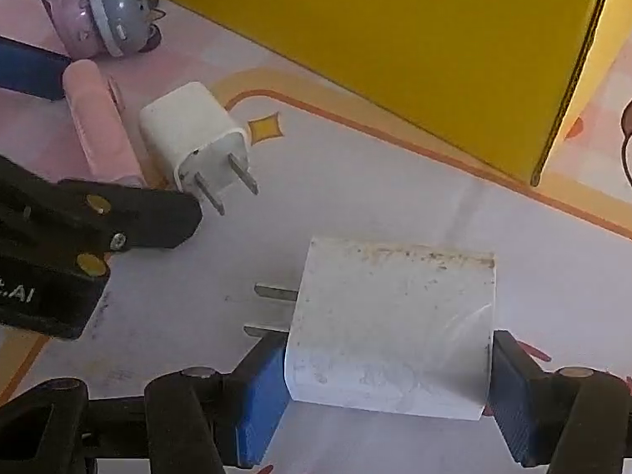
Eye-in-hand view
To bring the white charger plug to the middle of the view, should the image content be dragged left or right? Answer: right
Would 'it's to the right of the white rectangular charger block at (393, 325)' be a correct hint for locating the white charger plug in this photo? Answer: no
